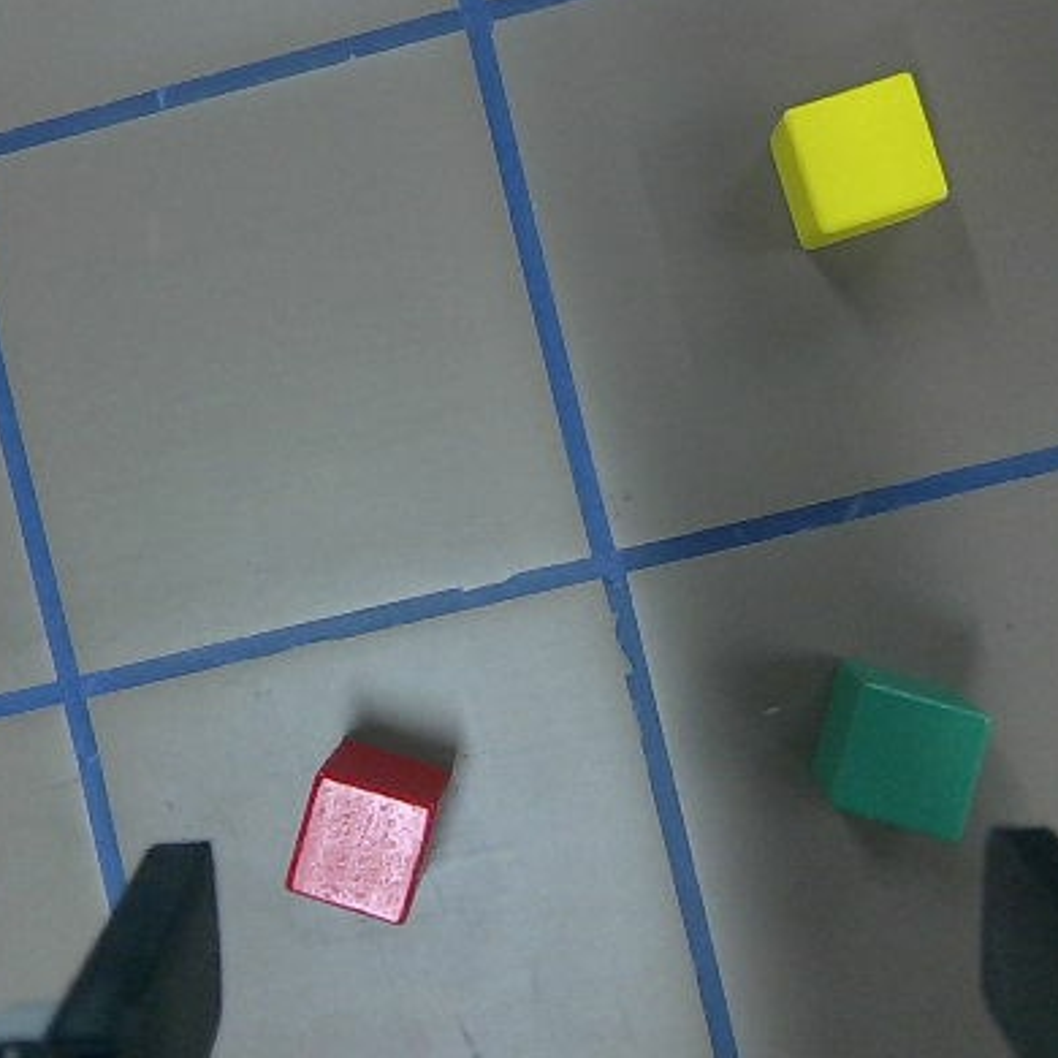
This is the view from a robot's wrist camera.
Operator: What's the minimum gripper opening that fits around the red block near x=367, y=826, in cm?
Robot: Around 4.9 centimetres across.
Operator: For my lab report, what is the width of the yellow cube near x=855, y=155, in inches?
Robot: 2.3 inches or so.
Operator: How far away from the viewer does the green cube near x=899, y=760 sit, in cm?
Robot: Roughly 46.9 centimetres from the viewpoint.
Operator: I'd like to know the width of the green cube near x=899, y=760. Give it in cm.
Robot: About 5.6 centimetres across.
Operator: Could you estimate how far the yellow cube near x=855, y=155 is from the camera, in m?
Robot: That's 0.470 metres.
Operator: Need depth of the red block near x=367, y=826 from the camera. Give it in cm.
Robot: Looks like 48.7 centimetres.
